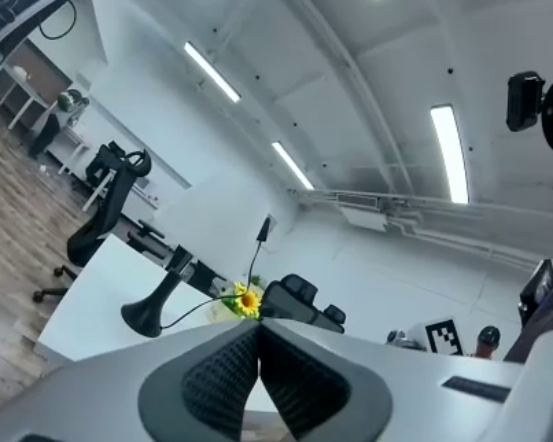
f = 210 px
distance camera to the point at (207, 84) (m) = 3.47
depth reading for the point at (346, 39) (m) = 1.93
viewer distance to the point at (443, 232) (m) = 2.74
